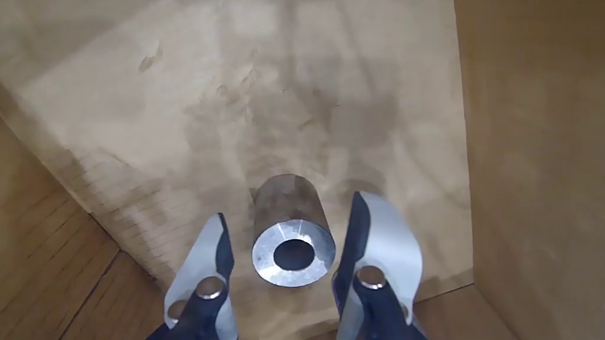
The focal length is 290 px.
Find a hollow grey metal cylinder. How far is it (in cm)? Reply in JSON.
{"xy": [295, 247], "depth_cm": 13.2}
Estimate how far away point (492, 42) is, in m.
0.11
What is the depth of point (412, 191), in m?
0.18
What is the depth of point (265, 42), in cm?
13.2
